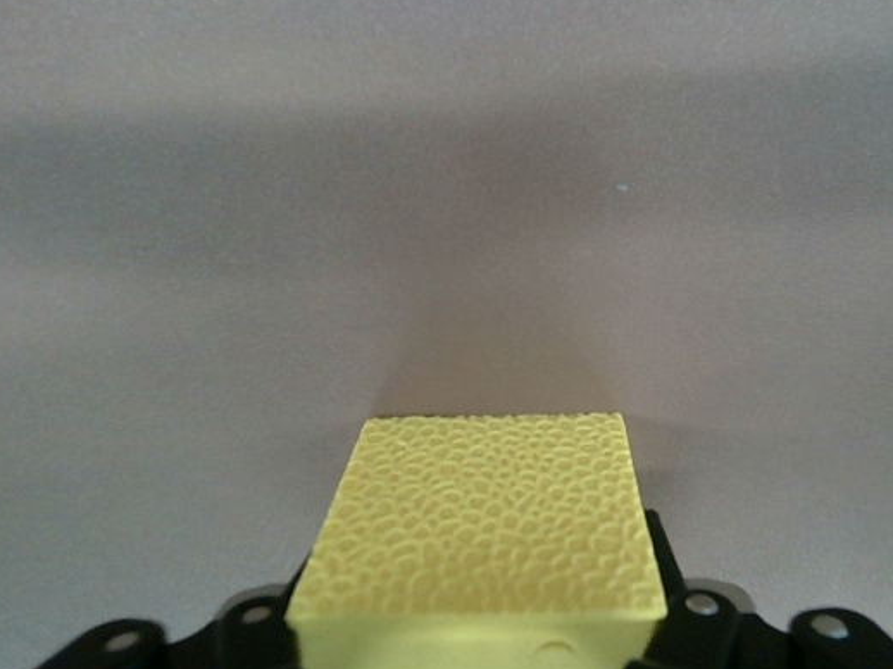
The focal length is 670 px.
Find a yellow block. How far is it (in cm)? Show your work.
Position in the image: (480, 573)
Edge pixels: (309, 560), (654, 560)
Apparent size = 654 - 309 = 345 px
True size ≈ 5.8 cm
Depth = focal length · true size / apparent size = 670 · 5.8 / 345 = 11.3 cm
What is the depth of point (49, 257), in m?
0.14
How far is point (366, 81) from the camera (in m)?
0.13
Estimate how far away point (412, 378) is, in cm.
15.6
